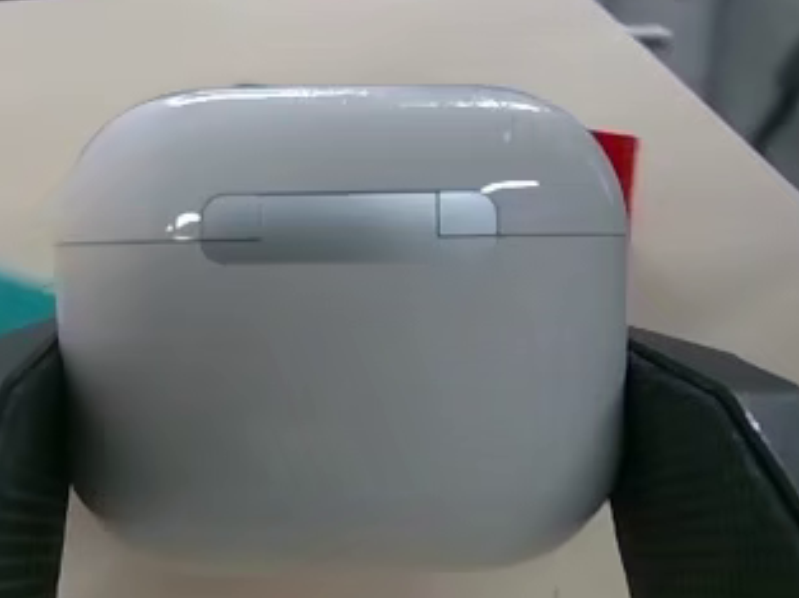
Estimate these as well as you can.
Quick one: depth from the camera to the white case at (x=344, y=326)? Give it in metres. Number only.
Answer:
0.085
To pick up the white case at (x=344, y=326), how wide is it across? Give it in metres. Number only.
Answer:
0.049
